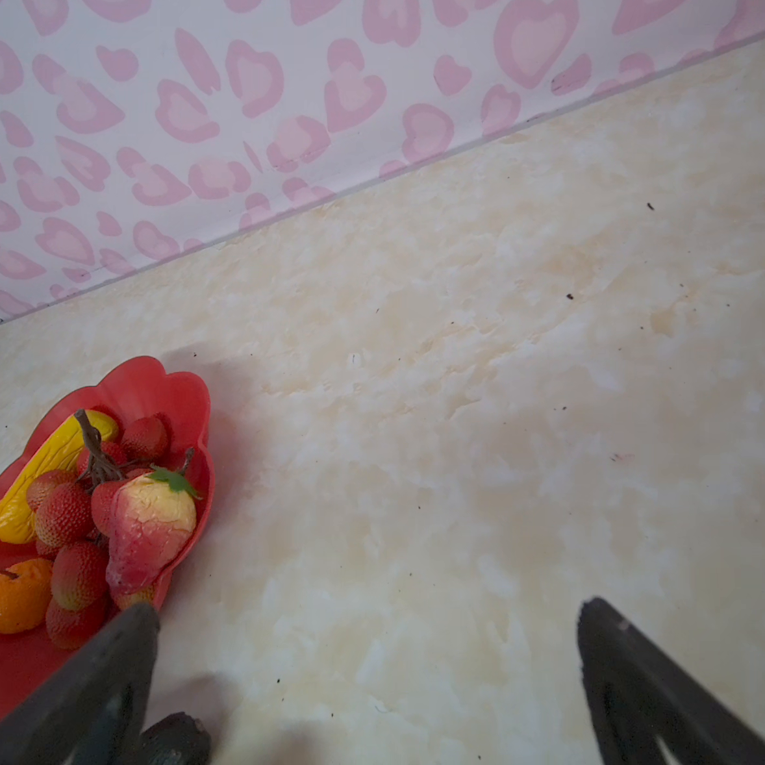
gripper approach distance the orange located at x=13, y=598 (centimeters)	16
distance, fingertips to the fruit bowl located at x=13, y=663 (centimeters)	35
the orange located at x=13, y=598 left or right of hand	left
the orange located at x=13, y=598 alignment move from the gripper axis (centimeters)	25 left, 19 down
